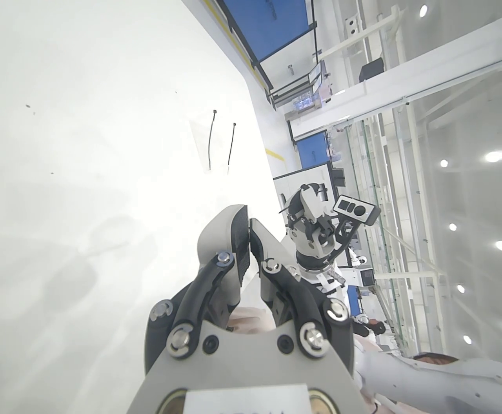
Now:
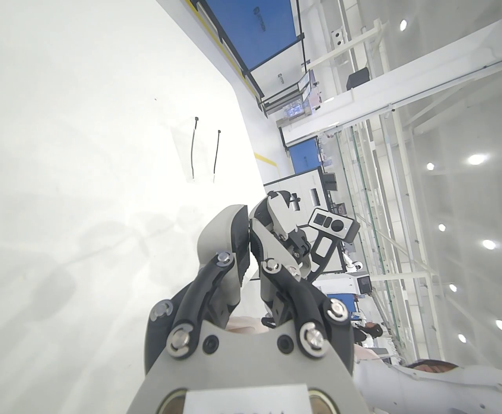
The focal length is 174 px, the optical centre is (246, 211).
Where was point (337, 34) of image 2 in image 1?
[351, 22]
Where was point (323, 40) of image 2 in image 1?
[336, 29]
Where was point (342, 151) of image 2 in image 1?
[351, 146]
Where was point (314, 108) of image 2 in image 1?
[324, 101]
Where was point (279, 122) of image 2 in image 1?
[288, 115]
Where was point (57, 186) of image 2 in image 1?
[96, 173]
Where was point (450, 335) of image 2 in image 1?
[455, 336]
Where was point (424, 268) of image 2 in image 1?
[432, 268]
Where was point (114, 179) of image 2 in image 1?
[142, 168]
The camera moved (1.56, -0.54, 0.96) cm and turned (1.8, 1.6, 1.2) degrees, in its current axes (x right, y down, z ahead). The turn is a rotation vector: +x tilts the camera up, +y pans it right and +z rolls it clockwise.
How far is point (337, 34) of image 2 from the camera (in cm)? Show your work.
Same point in image 1: (351, 22)
Lens distortion: small
Without the rotation = (351, 22) rotated by (-1.8, -1.6, -1.2) degrees = (338, 34)
Disparity in x = 338 − 337 = 1 px, too small to triangulate
Depth by eye ≈ 338.4 cm
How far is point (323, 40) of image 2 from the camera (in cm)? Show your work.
Same point in image 1: (336, 29)
Lens distortion: small
Without the rotation = (336, 29) rotated by (-1.8, -1.6, -1.2) degrees = (324, 41)
Disparity in x = 324 − 323 = 1 px, too small to triangulate
Depth by eye ≈ 345.3 cm
